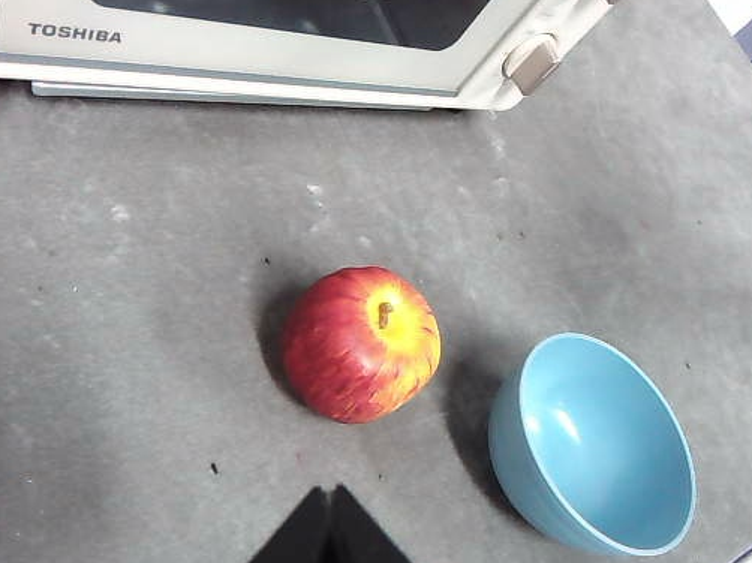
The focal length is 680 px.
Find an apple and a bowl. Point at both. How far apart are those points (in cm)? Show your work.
Apple: at (360, 333), depth ≈ 30.5 cm
Bowl: at (586, 440), depth ≈ 42.0 cm
Gap in the image plane ≈ 15.8 cm
Depth gap = 42.0 − 30.5 = 11.5 cm
Total distance = √(gap in the image plane² + depth gap²) = √(15.8² + 11.5²) = 19.5 cm
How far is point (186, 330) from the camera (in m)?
0.336
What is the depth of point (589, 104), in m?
0.649
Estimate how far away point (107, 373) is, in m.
0.308
